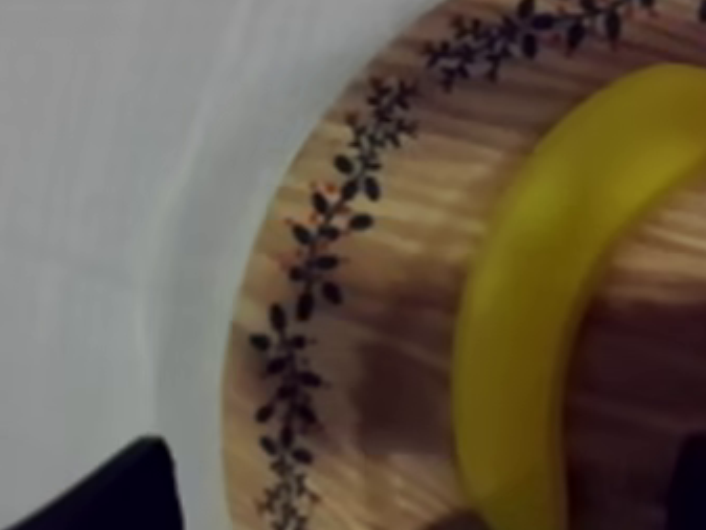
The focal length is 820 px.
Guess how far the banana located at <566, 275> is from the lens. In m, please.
~0.192 m
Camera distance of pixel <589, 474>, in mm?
~218 mm
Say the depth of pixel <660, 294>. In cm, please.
~21.1 cm
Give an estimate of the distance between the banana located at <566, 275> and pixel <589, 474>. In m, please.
~0.064 m
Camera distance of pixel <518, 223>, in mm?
~196 mm
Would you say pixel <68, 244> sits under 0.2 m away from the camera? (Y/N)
N
